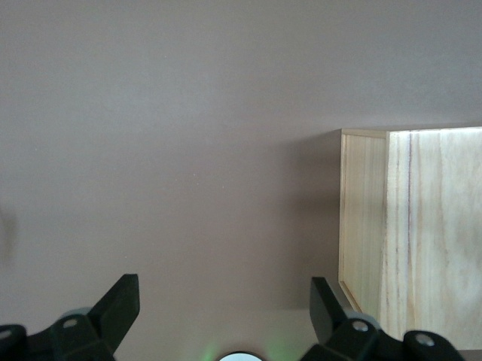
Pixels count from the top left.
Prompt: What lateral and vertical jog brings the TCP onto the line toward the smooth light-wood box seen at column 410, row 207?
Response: Lining the jaws up with the smooth light-wood box requires a translation of 24.4 cm to the right and 0.8 cm up.

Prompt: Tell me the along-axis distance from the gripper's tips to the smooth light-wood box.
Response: In the pointing direction, the distance still to close between the jaws and the smooth light-wood box is 24.3 cm.

